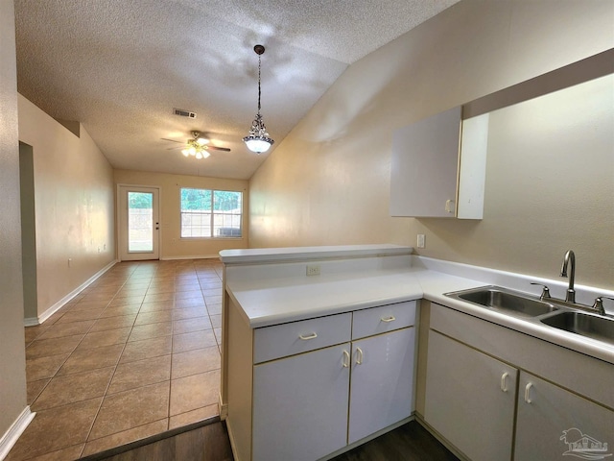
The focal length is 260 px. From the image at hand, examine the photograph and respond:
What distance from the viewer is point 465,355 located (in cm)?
133

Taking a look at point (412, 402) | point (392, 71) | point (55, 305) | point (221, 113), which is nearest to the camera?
point (412, 402)

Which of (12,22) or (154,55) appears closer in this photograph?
(12,22)

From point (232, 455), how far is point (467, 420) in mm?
1262

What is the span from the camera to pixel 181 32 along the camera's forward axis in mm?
2684

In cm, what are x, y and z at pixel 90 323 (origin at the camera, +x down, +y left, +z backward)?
(105, 245, -291)

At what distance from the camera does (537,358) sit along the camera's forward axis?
42.1 inches

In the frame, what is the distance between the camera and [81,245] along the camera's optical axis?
163 inches

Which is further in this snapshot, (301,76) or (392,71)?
(301,76)

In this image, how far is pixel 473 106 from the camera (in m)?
1.71

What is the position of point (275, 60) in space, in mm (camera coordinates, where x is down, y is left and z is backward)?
(-2070, 381, -3137)

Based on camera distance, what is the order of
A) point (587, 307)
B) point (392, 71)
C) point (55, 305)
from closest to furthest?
point (587, 307)
point (392, 71)
point (55, 305)

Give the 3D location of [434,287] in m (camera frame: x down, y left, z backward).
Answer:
(0.37, -0.82, -1.66)

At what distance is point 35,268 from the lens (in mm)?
2807

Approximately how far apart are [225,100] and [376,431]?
4.27 metres

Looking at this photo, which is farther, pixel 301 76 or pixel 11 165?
pixel 301 76

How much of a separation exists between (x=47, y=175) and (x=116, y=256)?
427 centimetres

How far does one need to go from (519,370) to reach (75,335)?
3638 mm

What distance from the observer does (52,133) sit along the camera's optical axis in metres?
3.20

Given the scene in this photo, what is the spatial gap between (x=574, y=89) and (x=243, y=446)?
256 cm

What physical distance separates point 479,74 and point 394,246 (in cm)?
143

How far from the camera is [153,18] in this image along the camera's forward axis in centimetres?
252

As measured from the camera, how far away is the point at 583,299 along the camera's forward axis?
1.35m
